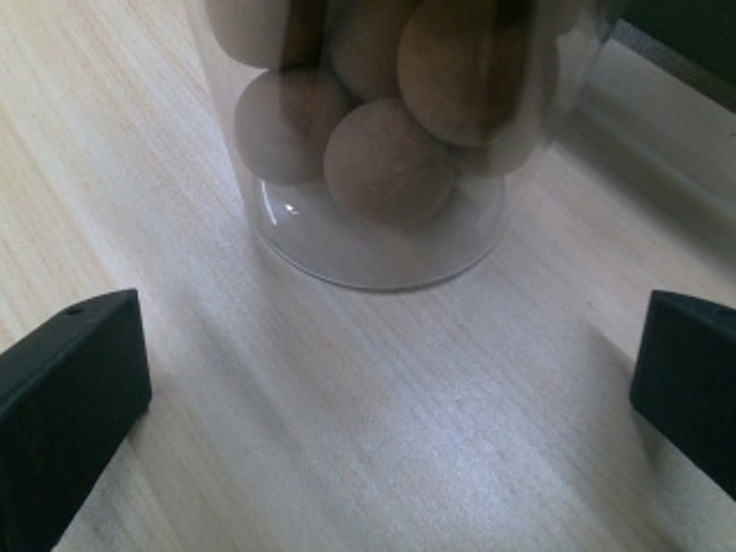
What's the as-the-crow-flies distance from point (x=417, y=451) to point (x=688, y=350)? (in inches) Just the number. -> 2.5
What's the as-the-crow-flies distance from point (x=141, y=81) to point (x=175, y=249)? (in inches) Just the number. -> 2.8
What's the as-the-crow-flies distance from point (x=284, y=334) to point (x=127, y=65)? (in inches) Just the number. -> 4.7
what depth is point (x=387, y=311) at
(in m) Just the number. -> 0.137
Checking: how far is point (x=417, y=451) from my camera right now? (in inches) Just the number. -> 4.8
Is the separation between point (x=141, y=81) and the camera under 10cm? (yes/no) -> no
